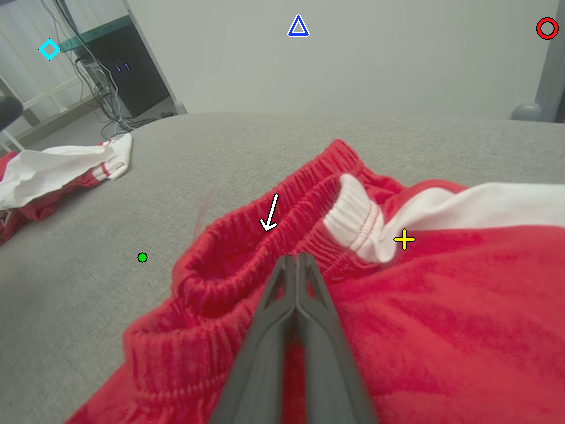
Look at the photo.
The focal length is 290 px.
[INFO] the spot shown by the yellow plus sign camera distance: 4.5 inches
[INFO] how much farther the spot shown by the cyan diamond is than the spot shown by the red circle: 80.9 inches
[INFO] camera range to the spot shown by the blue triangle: 23.7 inches
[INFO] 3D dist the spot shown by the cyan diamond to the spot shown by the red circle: 127.7 inches
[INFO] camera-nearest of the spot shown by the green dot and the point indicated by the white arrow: the point indicated by the white arrow
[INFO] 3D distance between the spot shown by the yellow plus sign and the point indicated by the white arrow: 2.3 inches
